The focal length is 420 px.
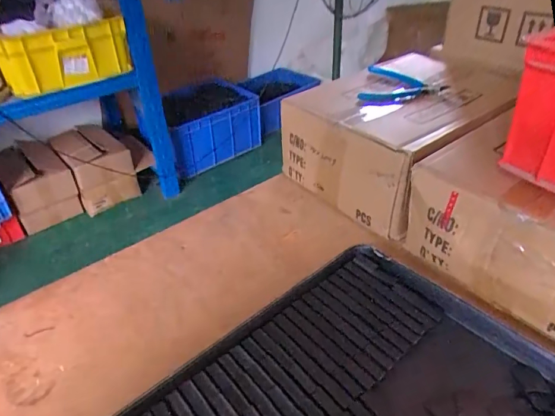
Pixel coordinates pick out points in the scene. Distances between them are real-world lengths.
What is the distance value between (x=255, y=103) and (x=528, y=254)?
1630mm

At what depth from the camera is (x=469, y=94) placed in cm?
64.4

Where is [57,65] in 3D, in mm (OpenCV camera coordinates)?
(-757, -493, 1438)

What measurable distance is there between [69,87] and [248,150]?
0.88m

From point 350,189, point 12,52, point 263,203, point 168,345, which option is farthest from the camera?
point 12,52

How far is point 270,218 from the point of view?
0.63 meters

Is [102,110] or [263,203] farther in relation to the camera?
[102,110]

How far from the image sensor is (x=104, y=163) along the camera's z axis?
1837 mm

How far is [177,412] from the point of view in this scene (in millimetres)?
386

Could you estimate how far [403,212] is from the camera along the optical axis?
0.56m

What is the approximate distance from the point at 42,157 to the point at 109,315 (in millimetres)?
1661

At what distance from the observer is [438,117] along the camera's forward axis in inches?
22.96

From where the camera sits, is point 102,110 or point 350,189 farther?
point 102,110

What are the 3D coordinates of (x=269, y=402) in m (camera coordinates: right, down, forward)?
(-0.008, 0.183, 0.392)

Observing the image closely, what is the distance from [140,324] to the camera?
1.599 ft

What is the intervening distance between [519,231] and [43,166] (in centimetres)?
197.0

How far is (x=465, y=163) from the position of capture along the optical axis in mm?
493

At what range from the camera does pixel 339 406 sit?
15.28 inches

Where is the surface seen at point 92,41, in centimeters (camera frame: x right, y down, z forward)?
(-68.5, -61.7, 154.2)

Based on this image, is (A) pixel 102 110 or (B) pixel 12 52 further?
(A) pixel 102 110

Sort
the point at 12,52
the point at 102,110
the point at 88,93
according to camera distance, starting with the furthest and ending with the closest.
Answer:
the point at 102,110 → the point at 88,93 → the point at 12,52

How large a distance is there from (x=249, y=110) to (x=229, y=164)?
319mm

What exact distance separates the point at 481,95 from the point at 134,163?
161.0 centimetres
